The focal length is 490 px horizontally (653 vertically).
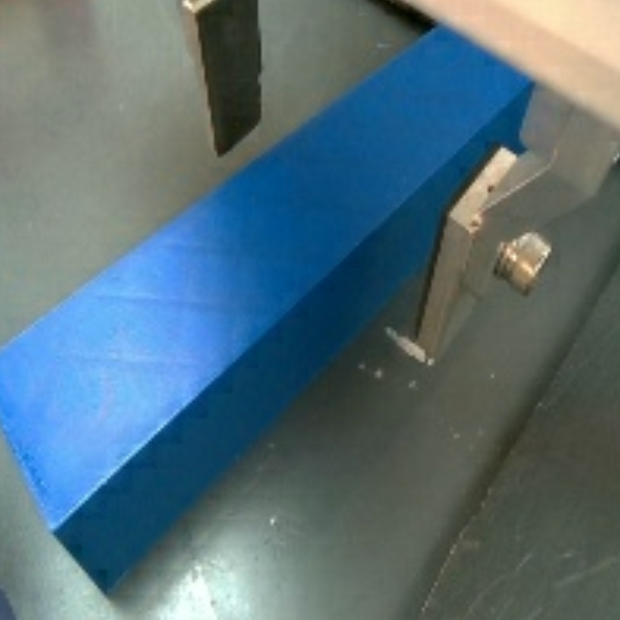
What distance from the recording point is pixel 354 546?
0.428ft

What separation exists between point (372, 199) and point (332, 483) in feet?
0.198

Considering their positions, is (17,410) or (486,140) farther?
(486,140)

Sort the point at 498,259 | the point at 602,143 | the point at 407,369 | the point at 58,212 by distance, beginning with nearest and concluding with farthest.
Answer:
the point at 602,143 < the point at 498,259 < the point at 407,369 < the point at 58,212

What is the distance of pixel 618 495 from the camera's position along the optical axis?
11.0 cm

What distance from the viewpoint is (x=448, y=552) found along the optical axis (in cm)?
13.1

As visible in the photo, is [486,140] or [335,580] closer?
[335,580]

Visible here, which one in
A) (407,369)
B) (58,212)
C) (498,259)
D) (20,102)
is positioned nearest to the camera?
(498,259)

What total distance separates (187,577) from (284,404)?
4.4 cm

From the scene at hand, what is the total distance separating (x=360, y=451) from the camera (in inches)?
5.62

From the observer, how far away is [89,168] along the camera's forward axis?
19.0cm

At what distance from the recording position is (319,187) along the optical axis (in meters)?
0.137

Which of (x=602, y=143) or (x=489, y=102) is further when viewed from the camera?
(x=489, y=102)

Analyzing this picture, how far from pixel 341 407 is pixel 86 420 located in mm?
74

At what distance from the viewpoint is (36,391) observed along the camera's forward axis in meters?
0.104

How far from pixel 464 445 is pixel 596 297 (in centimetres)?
7.1

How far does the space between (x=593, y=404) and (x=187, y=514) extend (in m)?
0.111

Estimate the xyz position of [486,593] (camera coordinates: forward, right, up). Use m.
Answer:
(0.110, 0.040, -0.048)

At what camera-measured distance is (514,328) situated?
0.166 meters

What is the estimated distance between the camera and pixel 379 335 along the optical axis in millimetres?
162

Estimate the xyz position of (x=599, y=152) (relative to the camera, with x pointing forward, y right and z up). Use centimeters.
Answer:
(8.4, 4.9, 2.0)

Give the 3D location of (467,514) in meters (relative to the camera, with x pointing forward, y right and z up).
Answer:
(0.136, 0.044, -0.043)

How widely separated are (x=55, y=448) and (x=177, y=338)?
1.20 inches
